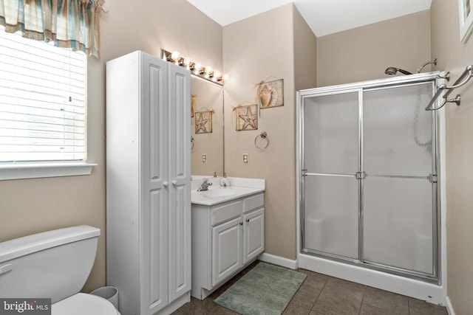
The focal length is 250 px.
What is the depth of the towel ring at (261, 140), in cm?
280.1
